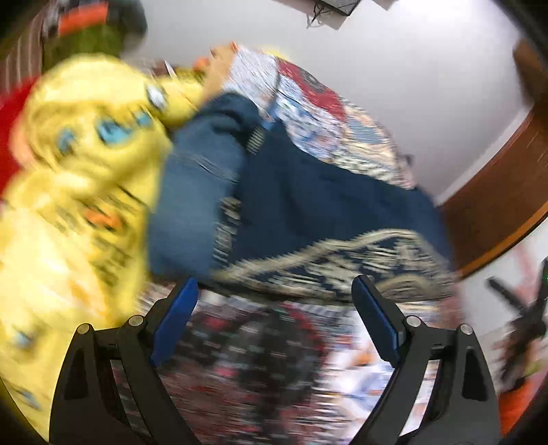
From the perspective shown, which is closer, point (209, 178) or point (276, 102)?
point (209, 178)

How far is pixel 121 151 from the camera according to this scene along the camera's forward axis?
6.20 inches

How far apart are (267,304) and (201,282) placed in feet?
0.238

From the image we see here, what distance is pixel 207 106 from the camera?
0.288 m

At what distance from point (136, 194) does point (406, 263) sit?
0.326 meters

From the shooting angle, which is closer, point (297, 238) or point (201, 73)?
point (297, 238)

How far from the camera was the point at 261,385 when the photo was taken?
0.139 metres

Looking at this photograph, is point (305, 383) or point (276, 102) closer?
point (305, 383)

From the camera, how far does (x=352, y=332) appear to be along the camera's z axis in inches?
7.55

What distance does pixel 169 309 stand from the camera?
0.075m

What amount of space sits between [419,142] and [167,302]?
6.160 feet

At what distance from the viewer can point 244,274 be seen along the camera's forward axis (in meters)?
0.198

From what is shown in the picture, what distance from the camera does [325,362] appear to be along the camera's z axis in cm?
16.4

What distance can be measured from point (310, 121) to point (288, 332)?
412mm

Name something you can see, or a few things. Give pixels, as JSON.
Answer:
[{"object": "crumpled yellow garment", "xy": [79, 164]}]

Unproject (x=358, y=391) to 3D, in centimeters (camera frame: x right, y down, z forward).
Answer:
(8.5, 17.1, 14.7)

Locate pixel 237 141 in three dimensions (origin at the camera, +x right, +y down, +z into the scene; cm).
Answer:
(-5.7, -12.2, 30.2)

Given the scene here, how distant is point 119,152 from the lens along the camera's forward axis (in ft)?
0.510
